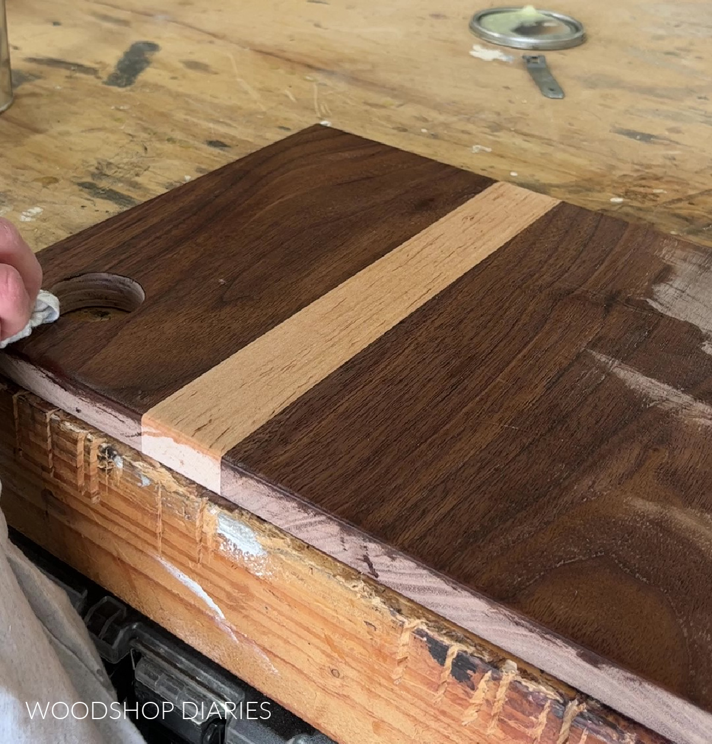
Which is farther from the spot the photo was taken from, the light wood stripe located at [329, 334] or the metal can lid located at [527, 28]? metal can lid
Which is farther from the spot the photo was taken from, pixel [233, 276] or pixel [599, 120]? pixel [599, 120]
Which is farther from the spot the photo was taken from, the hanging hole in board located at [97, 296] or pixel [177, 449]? hanging hole in board located at [97, 296]
